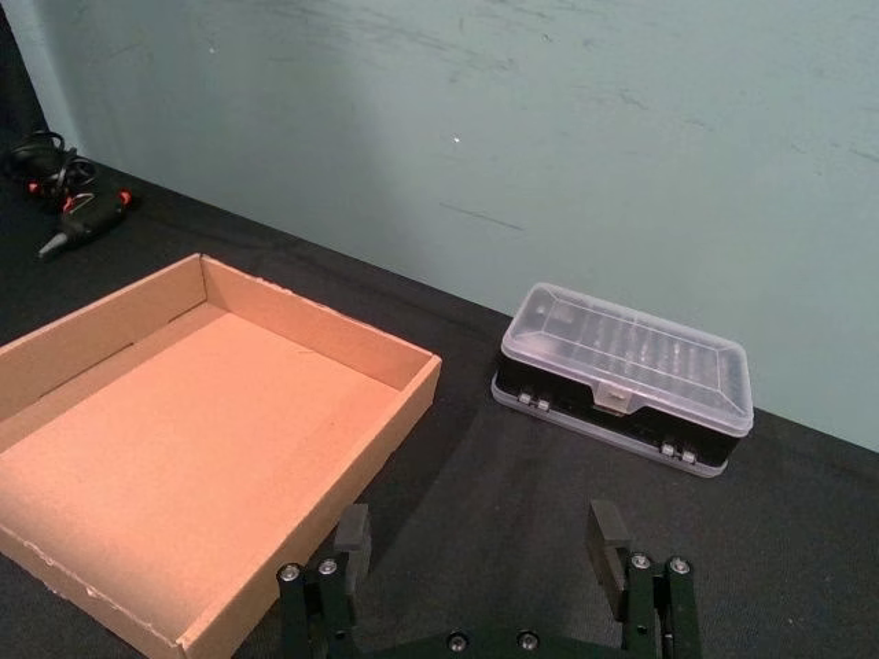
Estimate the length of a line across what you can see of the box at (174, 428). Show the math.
True size ≈ 20.8 cm
Endpoints: (49, 587), (283, 290)
Size in the image = √((283 − 49)² + (587 − 290)²) = 378 px
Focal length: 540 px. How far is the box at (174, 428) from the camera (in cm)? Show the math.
Distance from the camera = focal length × true size ÷ size in the image = 540 × 20.8 ÷ 378 = 29.7 cm
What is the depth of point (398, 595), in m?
0.253
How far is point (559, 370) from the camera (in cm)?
33.7
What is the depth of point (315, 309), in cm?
36.3
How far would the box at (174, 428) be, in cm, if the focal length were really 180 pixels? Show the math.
Distance from the camera = focal length × true size ÷ size in the image = 180 × 20.8 ÷ 378 = 9.9 cm
